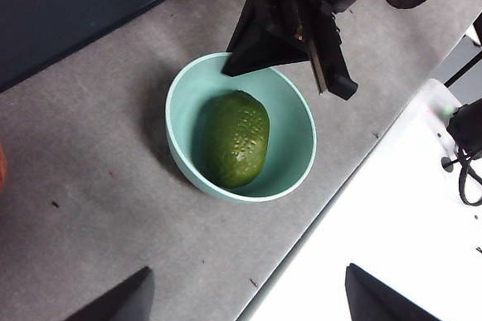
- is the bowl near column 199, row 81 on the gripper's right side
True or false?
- false
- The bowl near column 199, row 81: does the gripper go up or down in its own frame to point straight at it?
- up
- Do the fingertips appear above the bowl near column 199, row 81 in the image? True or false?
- false
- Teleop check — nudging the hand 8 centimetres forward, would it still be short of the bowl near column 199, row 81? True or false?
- true
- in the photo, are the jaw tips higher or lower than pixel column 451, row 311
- higher
